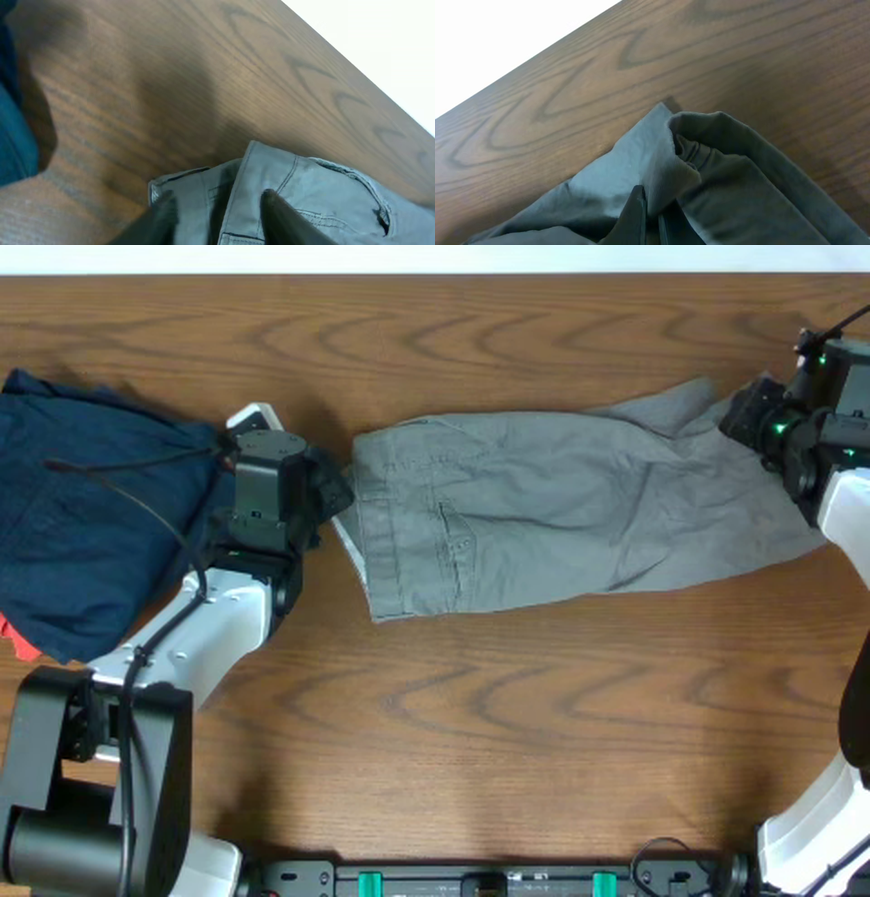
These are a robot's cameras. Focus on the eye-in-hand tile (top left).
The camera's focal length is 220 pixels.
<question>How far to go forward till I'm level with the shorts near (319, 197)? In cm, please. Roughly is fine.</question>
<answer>10</answer>
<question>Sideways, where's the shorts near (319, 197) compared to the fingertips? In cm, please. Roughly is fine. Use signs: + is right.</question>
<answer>+10</answer>
